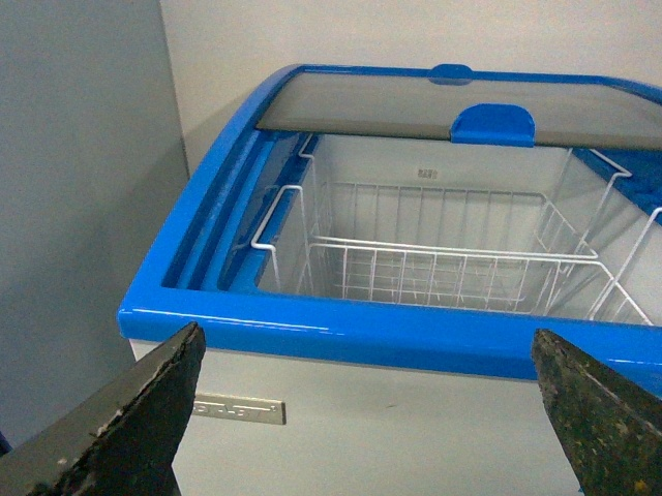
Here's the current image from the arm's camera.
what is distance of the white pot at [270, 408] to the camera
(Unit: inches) not in view
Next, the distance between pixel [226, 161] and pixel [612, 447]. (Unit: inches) 13.2
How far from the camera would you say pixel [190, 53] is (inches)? 27.1
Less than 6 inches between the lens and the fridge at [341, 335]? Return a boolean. false
